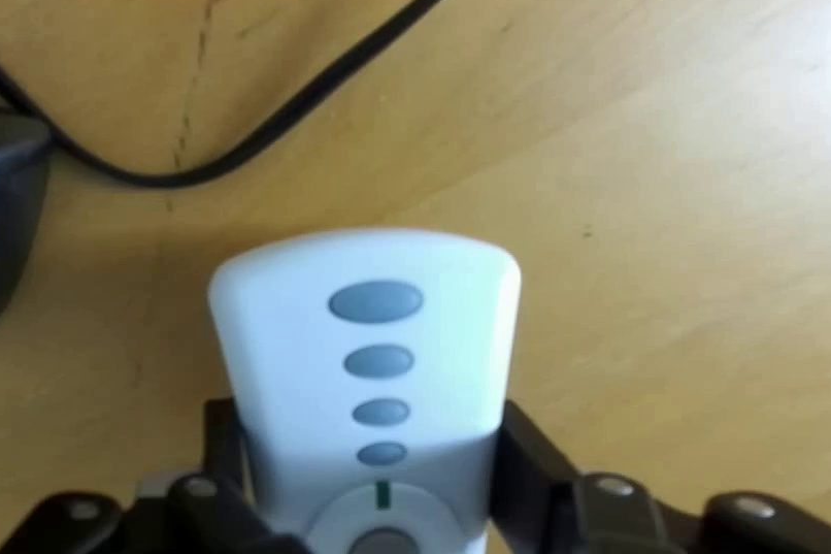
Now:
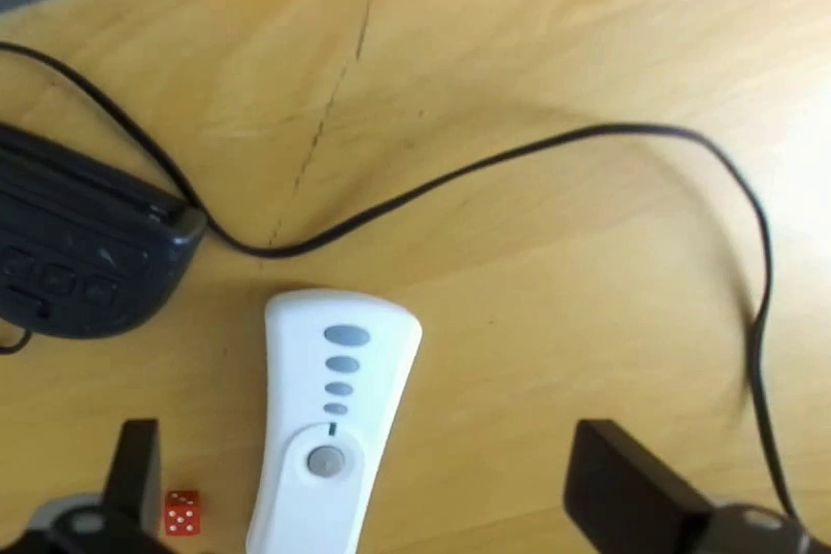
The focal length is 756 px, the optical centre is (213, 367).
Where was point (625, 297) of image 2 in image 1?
[816, 149]
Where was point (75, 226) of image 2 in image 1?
out of view
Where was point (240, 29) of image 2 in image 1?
out of view
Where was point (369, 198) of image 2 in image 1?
[337, 48]
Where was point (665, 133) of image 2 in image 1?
out of view
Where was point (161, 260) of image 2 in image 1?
out of view
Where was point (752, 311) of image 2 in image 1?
out of view
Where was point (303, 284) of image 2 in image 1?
[250, 225]
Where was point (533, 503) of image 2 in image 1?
hidden
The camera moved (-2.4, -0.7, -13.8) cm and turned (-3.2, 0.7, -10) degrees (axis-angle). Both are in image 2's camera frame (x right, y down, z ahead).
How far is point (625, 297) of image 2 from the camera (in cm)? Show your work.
In image 1: (816, 149)
Lens distortion: small
With the camera's turn undone = (816, 149) rotated by (3.2, -0.7, 10) degrees = (842, 214)
Disparity in x = 842 - 625 = 217 px
Pixels from centre = 842 - 213 = 629 px
Depth = (focal length * move right - pixels from centre * move ahead) / disparity = (756 * (-2.4) - 629 * (-13.8)) / 217 = (-1814.4 - (-8680.2)) / 217 = 6865.8 / 217 = 31.6 cm
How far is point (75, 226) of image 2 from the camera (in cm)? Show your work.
In image 1: out of view, so can't triangulate
Depth by eye ~ 26.5 cm
